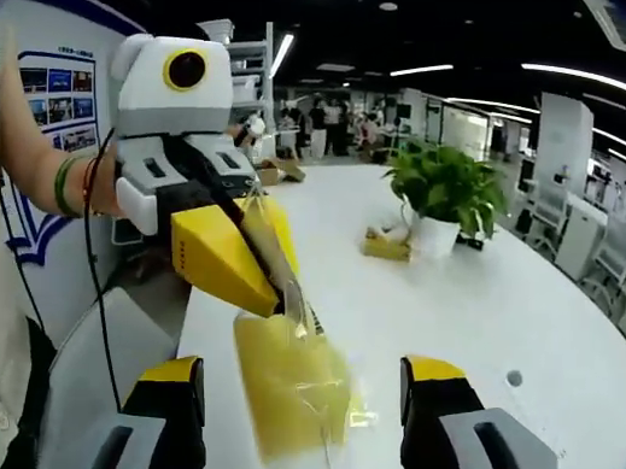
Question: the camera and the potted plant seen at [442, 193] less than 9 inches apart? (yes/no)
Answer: no

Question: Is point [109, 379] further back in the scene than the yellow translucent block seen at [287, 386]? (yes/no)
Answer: yes

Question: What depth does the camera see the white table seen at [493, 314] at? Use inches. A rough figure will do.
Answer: 19 inches

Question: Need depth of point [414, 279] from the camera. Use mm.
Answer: 603 millimetres

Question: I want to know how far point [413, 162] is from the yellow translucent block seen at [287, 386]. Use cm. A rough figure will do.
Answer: 66 centimetres

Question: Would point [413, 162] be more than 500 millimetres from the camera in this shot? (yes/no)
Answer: yes

